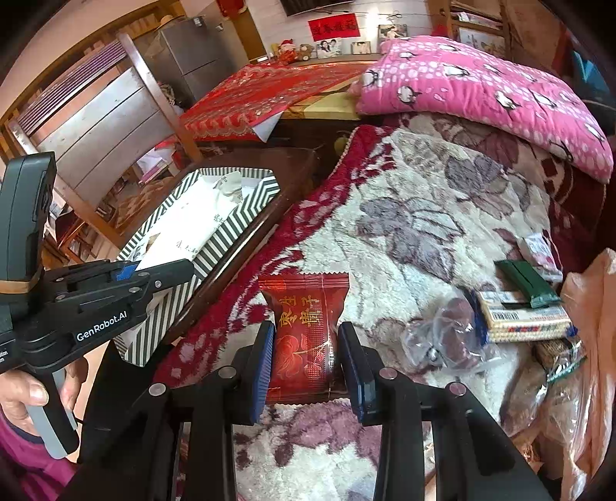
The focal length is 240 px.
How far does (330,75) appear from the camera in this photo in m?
0.764

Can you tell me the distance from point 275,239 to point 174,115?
477 mm

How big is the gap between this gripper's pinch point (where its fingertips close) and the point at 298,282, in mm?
28

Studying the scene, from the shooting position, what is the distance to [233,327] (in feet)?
0.841

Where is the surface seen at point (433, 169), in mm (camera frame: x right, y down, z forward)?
(203, -151, 309)

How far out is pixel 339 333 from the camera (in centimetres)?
10.6

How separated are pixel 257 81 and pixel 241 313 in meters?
1.474

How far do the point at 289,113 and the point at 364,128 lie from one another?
0.968ft

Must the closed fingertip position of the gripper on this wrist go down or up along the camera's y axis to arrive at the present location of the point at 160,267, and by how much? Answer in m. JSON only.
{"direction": "up", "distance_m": 0.036}

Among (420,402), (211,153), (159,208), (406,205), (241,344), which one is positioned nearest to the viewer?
(420,402)

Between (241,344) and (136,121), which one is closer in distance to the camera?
(241,344)

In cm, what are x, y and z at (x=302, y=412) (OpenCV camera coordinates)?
(-0.1, 12.9, 18.0)

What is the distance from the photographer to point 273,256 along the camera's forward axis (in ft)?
0.995

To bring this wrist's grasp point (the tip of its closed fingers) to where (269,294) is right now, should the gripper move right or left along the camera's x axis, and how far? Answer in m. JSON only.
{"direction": "left", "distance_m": 0.021}

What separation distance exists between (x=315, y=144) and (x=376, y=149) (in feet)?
1.105

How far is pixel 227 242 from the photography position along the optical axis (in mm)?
299

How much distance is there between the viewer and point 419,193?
0.952 ft

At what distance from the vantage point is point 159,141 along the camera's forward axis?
46.7 cm

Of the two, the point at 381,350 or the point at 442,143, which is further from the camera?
the point at 442,143

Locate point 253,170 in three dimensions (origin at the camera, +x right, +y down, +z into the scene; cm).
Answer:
(-8.1, -15.0, 34.6)

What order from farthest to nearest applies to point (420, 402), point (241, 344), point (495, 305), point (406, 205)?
point (406, 205) > point (241, 344) > point (495, 305) > point (420, 402)

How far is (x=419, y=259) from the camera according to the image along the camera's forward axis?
0.224 m

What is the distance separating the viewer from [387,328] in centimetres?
20.4

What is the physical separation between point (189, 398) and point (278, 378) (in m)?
0.041

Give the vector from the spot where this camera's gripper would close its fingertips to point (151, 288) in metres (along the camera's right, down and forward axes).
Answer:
(-0.104, -0.022, 0.006)

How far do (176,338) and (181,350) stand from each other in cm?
1.7

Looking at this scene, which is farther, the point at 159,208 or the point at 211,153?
the point at 211,153
